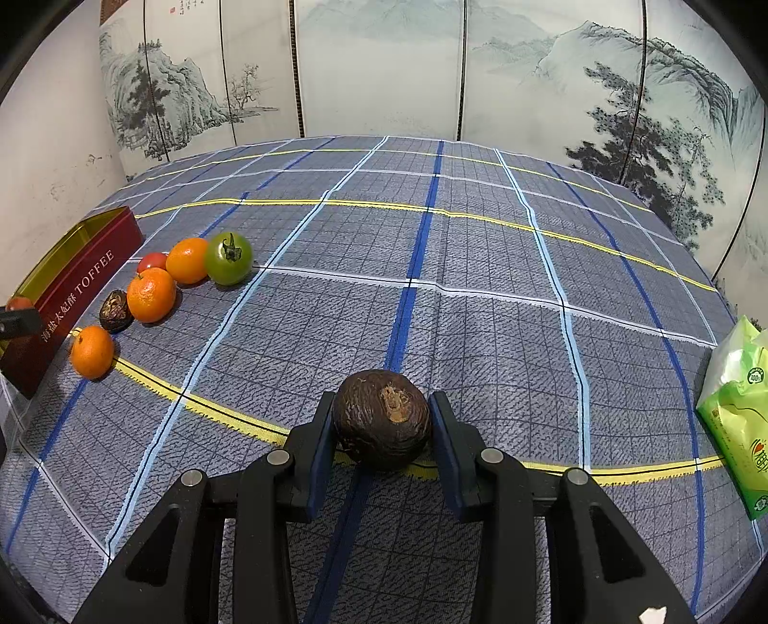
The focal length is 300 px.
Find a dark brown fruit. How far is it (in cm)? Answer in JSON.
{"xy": [382, 423], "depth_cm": 9.5}
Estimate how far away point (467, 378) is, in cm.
13.5
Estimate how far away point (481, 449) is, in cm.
8.0
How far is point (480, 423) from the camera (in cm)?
11.9
